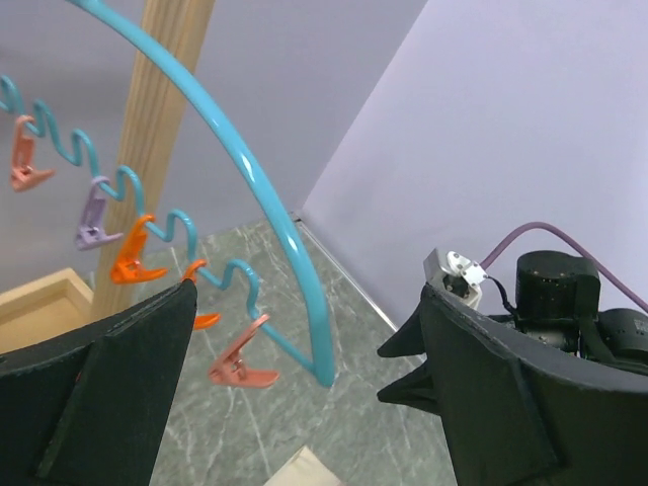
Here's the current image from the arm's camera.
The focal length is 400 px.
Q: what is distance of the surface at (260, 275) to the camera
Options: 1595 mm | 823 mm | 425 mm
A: 823 mm
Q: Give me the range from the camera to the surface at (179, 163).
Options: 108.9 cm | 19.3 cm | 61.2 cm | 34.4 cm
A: 61.2 cm
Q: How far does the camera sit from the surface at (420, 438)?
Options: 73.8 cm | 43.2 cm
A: 73.8 cm
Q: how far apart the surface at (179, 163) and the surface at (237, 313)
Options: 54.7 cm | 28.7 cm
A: 28.7 cm
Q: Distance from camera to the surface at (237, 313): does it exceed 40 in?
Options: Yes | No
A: No
